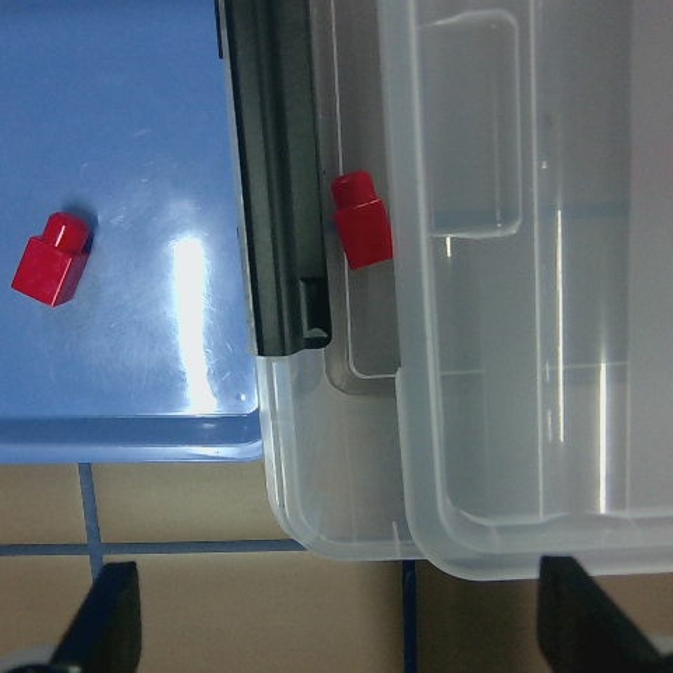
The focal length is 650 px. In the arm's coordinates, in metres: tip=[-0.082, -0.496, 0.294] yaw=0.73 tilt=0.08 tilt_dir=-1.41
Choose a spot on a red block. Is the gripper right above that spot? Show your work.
Red block: at (51, 267)
Where the gripper would land: (324, 343)
Error right in the image ≈ -0.175 m
Error up in the image ≈ 0.059 m
Image right, in the arm's axes = (cos(yaw), sin(yaw)) = (cos(0.73), sin(0.73)) = (0.745, 0.667)
Image up, in the arm's axes = (-sin(yaw), cos(yaw)) = (-0.667, 0.745)
Move = error right * image right + error up * image up = -0.175 * (0.745, 0.667) + 0.059 * (-0.667, 0.745) = (-0.170, -0.073) m
New position = tip + move = (-0.082, -0.496) + (-0.170, -0.073) = (-0.252, -0.569) m
Length of the move = sqrt((-0.170)^2 + (-0.073)^2) = 0.185 m
Lined up (within 0.02 m)? 0.185 >= 0.02, so no
